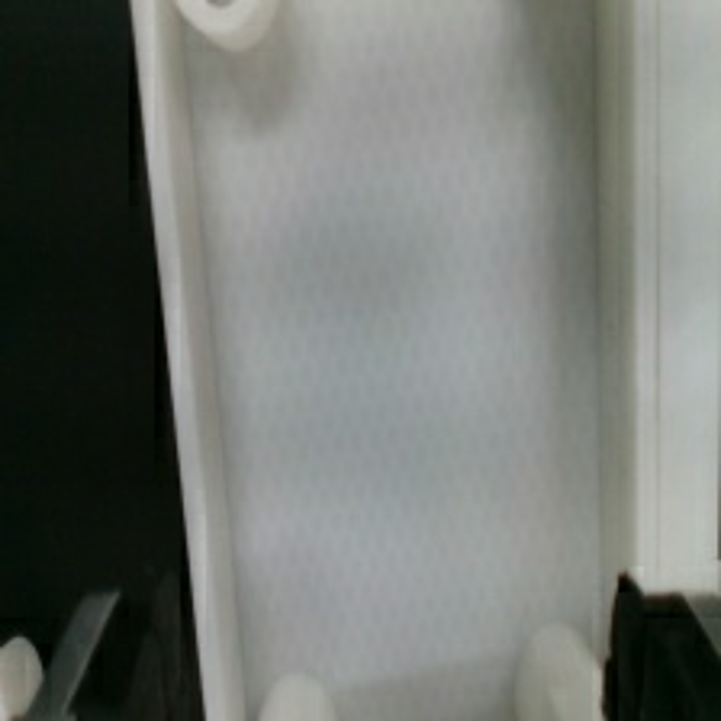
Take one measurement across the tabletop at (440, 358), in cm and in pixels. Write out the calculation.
Real size ≈ 13.7 cm
Edge pixels: (219, 363), (596, 356)
Apparent size = √((596 − 219)² + (363 − 356)²) = 377 px
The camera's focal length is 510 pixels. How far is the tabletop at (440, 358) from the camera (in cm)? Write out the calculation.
Distance from the camera = focal length × real size / apparent size = 510 × 13.7 / 377 = 18.5 cm
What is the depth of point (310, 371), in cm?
18.5
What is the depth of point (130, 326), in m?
0.183
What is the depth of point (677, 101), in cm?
15.1
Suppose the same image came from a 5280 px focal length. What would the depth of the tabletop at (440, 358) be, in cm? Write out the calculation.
Distance from the camera = focal length × real size / apparent size = 5280 × 13.7 / 377 = 191.9 cm
